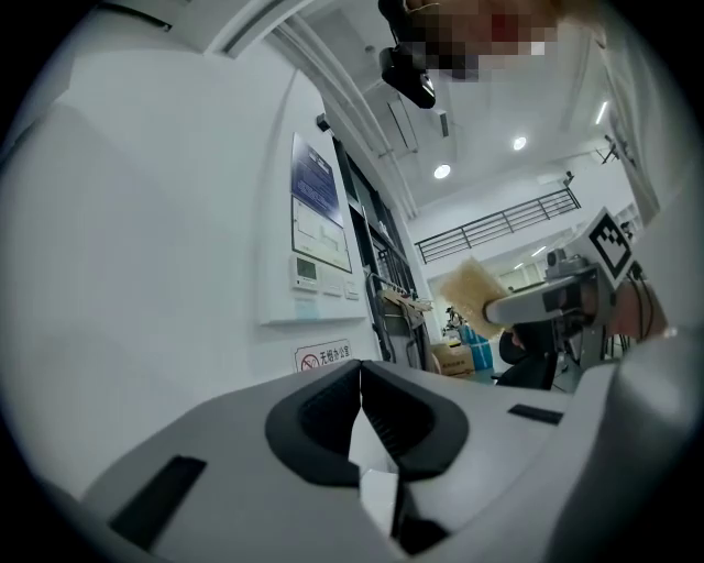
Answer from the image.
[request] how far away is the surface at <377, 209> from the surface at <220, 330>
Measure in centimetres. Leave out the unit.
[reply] 427.1
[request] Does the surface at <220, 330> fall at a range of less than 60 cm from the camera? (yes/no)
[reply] Yes
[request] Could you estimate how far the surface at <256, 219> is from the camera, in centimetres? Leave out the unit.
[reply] 38.7
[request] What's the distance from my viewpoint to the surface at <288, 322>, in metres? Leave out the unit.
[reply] 0.374
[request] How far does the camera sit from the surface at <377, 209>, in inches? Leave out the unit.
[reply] 155.8
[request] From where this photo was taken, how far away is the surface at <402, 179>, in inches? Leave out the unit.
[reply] 168.9
